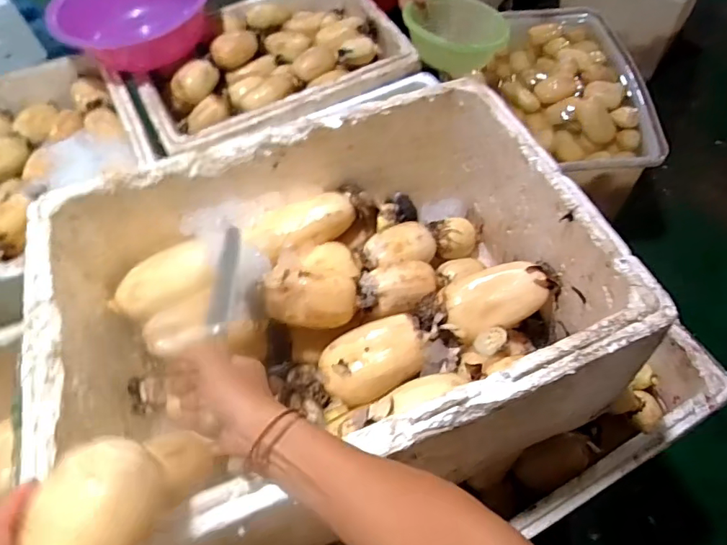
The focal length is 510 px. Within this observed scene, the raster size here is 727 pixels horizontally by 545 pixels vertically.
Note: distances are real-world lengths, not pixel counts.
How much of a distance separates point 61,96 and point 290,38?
0.528 metres

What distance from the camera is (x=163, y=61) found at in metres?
1.205

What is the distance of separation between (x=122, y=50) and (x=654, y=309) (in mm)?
1195

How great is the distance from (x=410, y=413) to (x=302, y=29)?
3.535 feet

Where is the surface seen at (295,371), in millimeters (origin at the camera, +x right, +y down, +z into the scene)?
(-85, 130, 684)

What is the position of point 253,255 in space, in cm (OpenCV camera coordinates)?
(-12.7, -2.0, 63.8)

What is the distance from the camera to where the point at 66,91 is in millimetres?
1263

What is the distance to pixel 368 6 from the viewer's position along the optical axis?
1.218 meters

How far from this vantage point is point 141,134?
1122mm

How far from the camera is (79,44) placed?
1201 mm

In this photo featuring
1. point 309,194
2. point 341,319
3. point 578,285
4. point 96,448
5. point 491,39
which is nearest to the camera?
point 96,448

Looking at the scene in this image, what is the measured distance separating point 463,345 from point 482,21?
0.935m

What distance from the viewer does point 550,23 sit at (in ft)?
4.851

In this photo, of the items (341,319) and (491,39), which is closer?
(341,319)

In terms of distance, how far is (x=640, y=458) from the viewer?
0.624 m

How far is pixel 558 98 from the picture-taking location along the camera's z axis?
4.406 ft

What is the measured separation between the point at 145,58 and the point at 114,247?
0.687 m

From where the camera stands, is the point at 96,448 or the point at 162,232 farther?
the point at 162,232

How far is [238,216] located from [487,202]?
35.3 centimetres

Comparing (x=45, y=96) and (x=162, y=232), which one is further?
(x=45, y=96)

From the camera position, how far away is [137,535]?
0.358m

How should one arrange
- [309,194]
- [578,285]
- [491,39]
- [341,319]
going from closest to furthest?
[578,285], [341,319], [309,194], [491,39]

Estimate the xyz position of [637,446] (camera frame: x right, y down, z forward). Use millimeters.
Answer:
(363, 231, 625)
